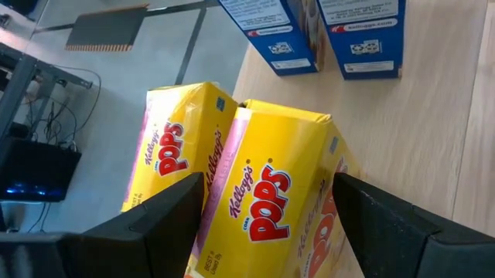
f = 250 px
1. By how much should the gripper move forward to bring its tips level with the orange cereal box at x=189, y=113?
approximately 1.9 centimeters
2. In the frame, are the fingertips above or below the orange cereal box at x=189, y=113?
below
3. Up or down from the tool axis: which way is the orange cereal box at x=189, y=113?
up
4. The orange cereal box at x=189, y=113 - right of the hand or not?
no
